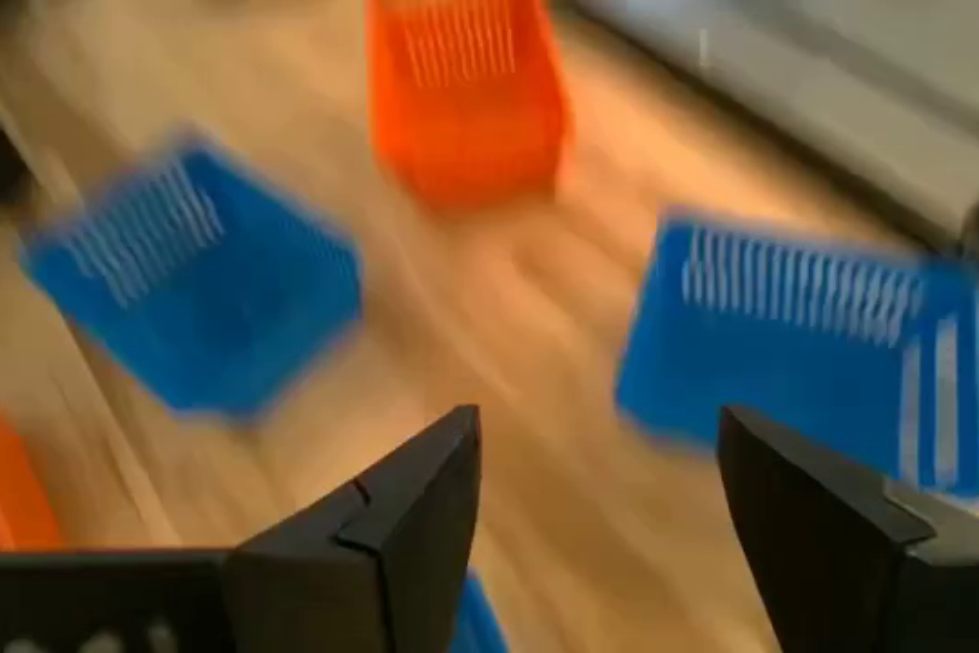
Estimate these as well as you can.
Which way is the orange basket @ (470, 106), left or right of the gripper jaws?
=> Left, that's it.
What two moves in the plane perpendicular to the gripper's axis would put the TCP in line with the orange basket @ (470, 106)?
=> Shift 6.7cm left and 5.7cm up.
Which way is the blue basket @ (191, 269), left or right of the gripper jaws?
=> Left, that's it.
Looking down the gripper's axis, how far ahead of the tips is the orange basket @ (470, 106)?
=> 34.2cm.
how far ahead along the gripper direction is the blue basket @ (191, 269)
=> I'd say 24.6cm.
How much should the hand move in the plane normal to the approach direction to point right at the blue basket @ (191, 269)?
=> It's 22.8cm left and 3.5cm down.
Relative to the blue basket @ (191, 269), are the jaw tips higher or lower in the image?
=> The jaw tips are lower in the image.
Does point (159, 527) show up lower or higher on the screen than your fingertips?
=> In the image, point (159, 527) appears lower than the fingertips.
